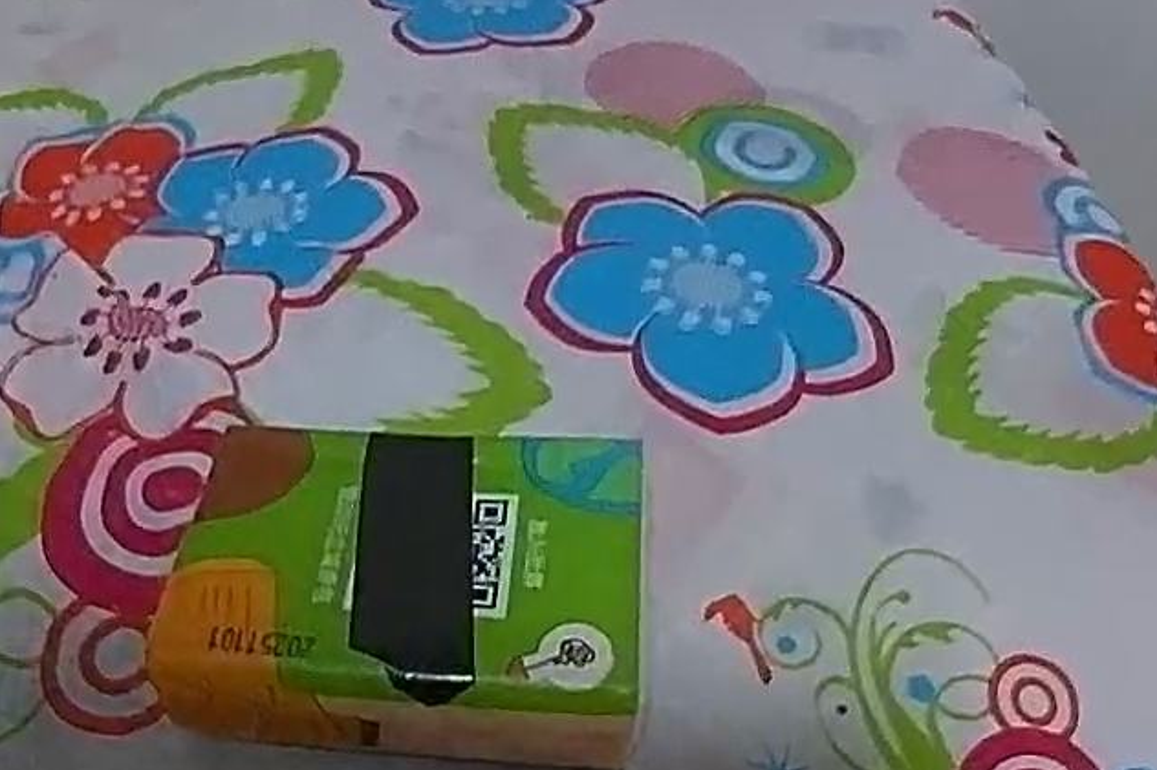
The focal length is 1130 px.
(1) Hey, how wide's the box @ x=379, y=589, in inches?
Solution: Maybe 2.8 inches.
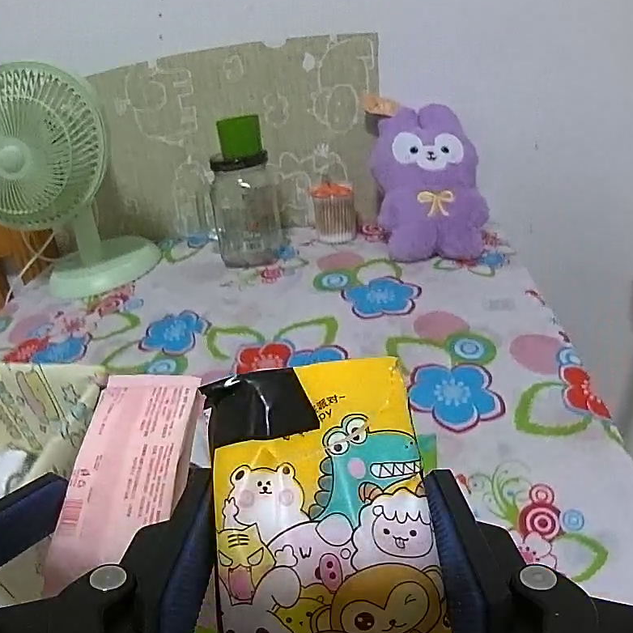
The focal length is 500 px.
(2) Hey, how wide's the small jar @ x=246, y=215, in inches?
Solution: Maybe 3.2 inches.
